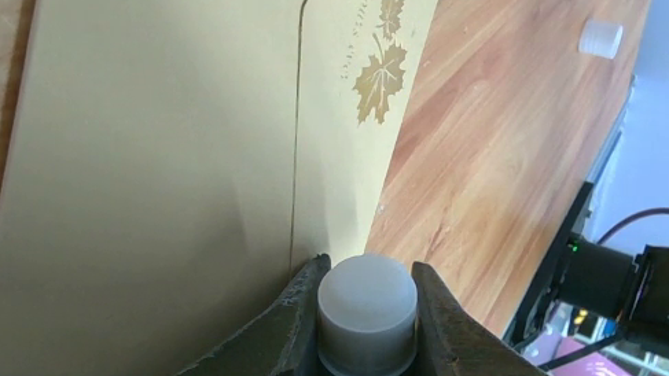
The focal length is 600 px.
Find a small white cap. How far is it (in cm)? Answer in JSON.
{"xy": [368, 298], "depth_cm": 10.3}
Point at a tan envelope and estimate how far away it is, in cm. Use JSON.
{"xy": [235, 10], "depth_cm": 9.8}
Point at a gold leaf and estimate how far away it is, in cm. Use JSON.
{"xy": [381, 80], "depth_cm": 15.0}
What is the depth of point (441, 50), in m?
0.179
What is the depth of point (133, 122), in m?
0.087
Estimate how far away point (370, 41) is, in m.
0.139
